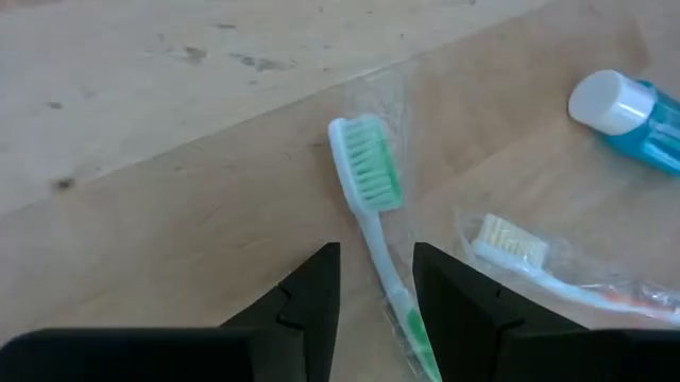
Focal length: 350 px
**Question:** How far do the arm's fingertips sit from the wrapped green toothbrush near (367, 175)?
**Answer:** About 1.0 in.

